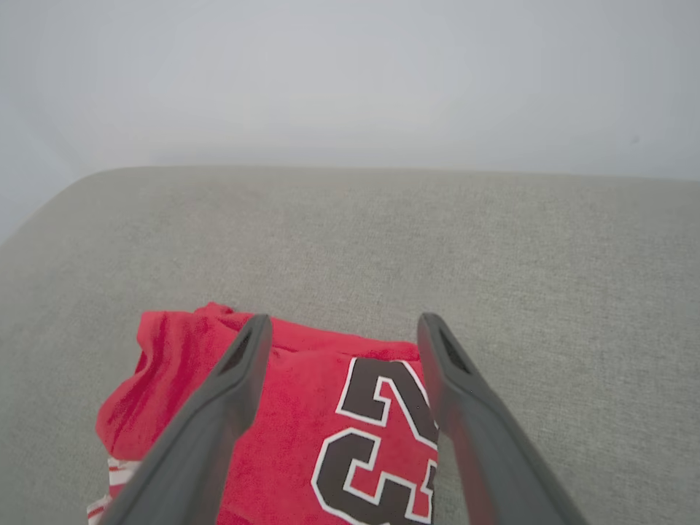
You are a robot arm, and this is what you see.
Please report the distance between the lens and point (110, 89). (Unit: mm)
I'd say 643 millimeters.
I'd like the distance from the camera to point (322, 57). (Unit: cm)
I'd say 50.4 centimeters.
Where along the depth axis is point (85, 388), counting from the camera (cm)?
It's roughly 31.3 centimeters from the lens.
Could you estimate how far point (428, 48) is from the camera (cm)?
Its depth is about 46.0 centimeters.
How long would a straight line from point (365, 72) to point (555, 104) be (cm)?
Just about 25.3 centimeters.
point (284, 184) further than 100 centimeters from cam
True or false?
False
